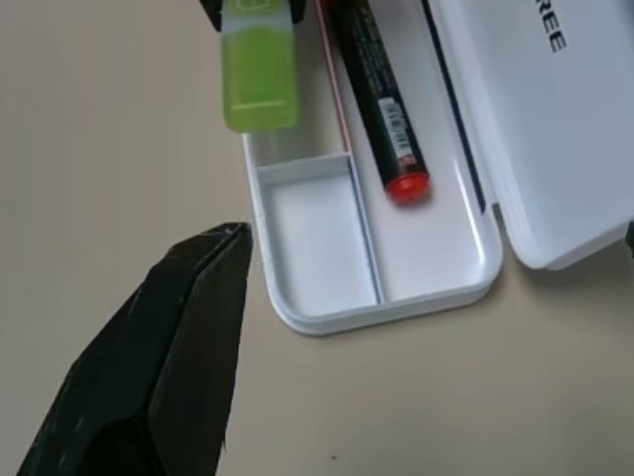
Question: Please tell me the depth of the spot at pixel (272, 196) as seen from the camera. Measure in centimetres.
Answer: 25.4 centimetres

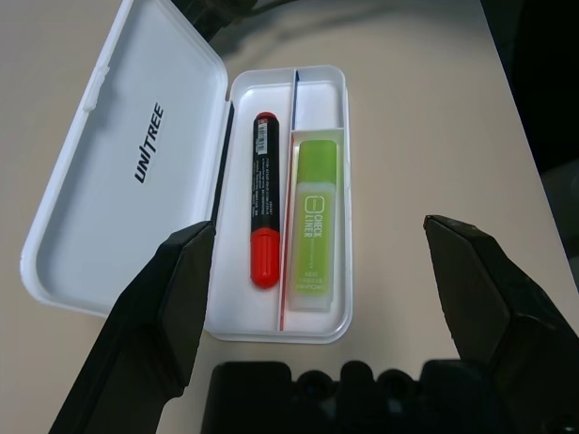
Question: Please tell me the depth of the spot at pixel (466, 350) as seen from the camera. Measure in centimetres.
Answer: 9.2 centimetres

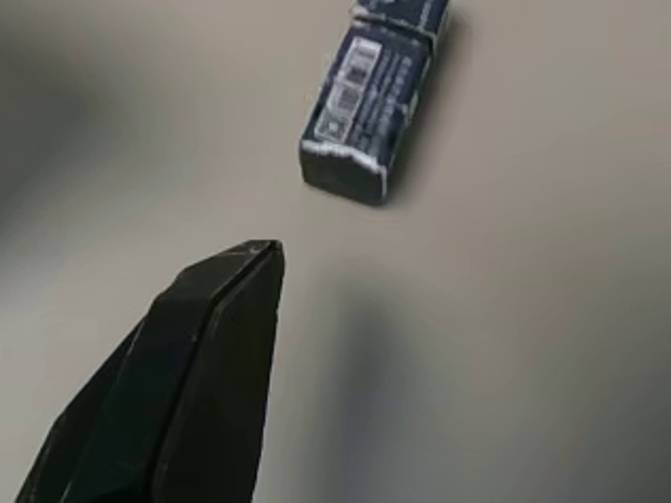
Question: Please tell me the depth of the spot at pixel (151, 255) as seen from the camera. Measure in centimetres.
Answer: 16.1 centimetres

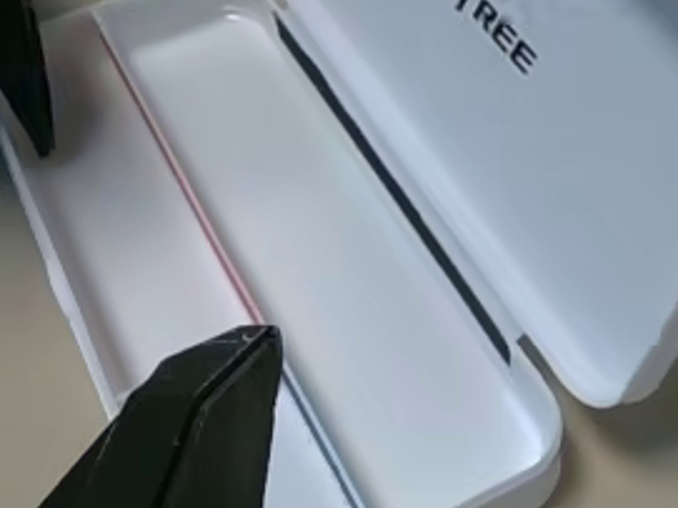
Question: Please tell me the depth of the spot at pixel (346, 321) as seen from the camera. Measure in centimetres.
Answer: 23.8 centimetres

